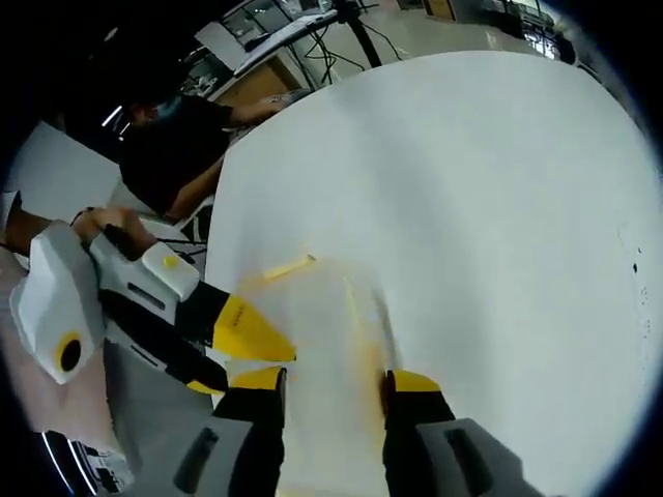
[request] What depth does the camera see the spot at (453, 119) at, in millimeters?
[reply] I'd estimate 195 mm.
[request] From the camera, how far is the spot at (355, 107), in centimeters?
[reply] The spot at (355, 107) sits about 27.1 cm away.
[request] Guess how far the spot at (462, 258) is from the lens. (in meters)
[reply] 0.158 m from the camera.
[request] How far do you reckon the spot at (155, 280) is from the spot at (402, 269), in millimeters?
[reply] I get 174 mm.
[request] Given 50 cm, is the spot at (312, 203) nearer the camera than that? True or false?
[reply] true
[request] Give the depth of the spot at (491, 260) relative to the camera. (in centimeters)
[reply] I'd estimate 14.6 cm.
